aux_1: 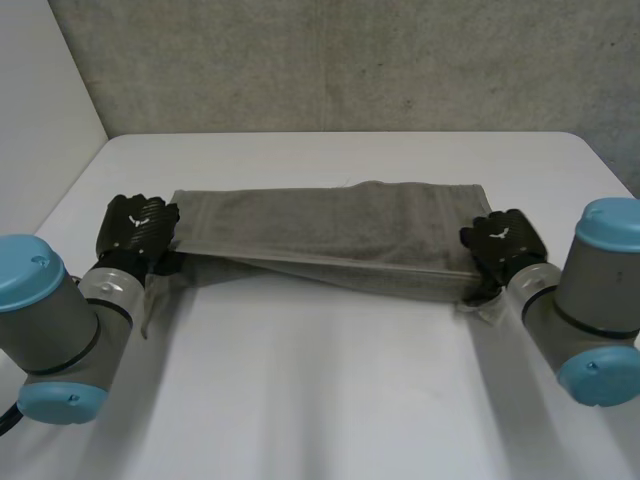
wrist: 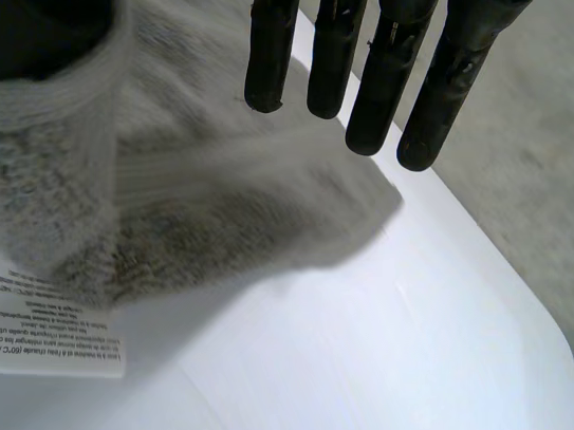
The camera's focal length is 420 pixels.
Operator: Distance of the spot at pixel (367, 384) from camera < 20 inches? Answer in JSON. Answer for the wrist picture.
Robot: {"estimate": true}
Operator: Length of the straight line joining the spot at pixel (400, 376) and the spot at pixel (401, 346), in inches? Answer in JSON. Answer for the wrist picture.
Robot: {"estimate_in": 1}
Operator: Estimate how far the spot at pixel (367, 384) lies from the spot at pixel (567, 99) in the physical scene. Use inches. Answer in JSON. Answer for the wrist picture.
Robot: {"estimate_in": 19}
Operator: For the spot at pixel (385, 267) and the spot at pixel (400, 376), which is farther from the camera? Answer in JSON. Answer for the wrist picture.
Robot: {"estimate": "spot at pixel (385, 267)"}
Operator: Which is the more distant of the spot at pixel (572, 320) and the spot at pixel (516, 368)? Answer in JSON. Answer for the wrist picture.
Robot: {"estimate": "spot at pixel (572, 320)"}
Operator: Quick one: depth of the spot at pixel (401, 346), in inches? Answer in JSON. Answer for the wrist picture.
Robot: {"estimate_in": 10}
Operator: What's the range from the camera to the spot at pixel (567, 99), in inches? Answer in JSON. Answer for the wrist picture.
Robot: {"estimate_in": 21}
